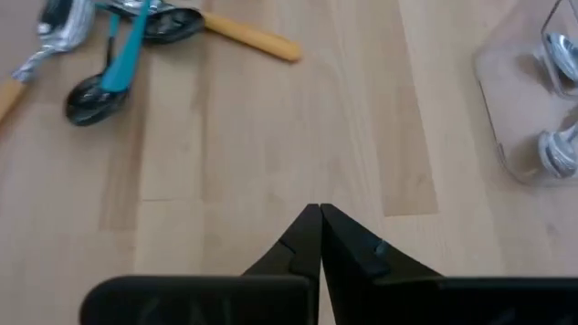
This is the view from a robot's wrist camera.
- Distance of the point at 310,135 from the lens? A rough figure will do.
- 25 cm
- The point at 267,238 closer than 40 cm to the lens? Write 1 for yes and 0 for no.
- 1
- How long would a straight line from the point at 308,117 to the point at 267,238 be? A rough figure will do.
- 10 cm
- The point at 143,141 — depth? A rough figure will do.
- 23 cm
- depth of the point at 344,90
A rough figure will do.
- 26 cm
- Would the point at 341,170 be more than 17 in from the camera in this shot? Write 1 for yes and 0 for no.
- 0
